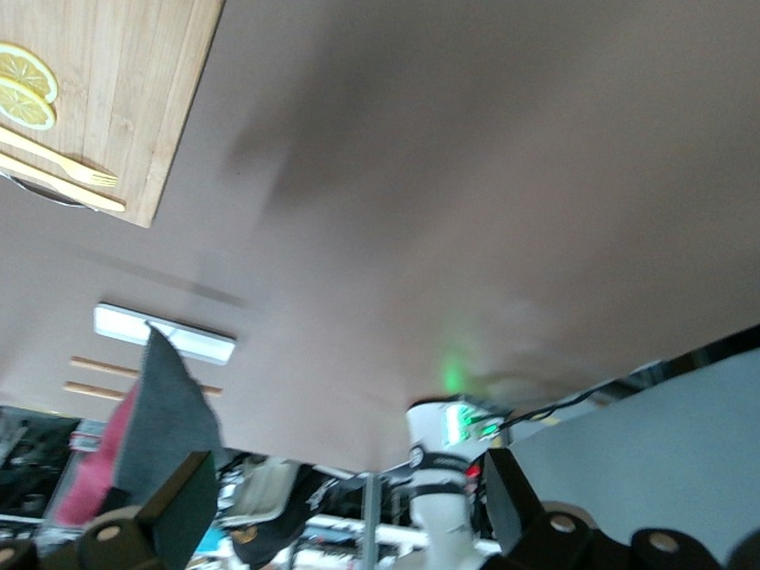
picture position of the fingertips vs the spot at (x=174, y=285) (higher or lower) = lower
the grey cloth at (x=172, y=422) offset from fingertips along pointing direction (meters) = 0.23
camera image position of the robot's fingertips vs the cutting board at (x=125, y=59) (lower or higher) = lower
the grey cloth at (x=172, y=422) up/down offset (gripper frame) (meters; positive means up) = -0.08
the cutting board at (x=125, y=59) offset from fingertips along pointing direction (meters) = 0.28
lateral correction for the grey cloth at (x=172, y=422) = left
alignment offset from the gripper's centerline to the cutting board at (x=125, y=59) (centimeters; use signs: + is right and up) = -22, 24
